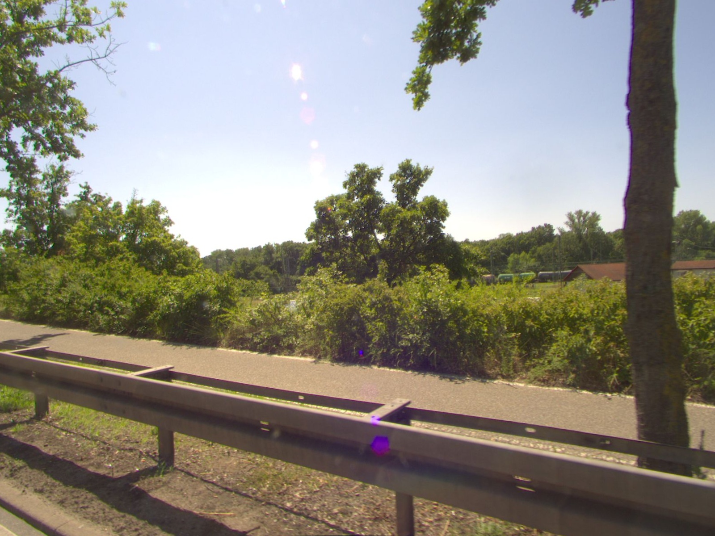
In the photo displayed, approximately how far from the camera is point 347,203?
43.2 feet

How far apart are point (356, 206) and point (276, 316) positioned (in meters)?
6.18

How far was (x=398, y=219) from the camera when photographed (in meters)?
12.0

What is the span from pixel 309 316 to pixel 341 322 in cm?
123

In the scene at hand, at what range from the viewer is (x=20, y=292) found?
13.9 meters

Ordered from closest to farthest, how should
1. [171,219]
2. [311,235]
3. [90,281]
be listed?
[90,281], [311,235], [171,219]

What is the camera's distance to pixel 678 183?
2265 millimetres

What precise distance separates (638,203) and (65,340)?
10356 mm

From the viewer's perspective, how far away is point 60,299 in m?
11.5

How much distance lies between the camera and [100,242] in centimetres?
1646

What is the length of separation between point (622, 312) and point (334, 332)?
4053 millimetres

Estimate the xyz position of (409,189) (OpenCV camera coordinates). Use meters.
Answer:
(1.67, -2.46, 14.38)

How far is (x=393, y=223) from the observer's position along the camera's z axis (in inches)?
476

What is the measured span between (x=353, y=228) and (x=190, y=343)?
6.12m

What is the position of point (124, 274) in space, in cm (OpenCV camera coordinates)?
(-640, 18, 1178)

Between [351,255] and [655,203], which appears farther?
[351,255]

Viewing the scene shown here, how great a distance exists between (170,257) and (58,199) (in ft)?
27.3

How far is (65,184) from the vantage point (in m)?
20.1

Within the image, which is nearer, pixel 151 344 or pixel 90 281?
pixel 151 344

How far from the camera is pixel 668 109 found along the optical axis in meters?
2.24

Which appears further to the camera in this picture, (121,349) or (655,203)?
(121,349)

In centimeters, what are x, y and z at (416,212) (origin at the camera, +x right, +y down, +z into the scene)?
(170, -155, 1282)

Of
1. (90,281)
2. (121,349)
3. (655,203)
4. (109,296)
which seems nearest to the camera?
(655,203)
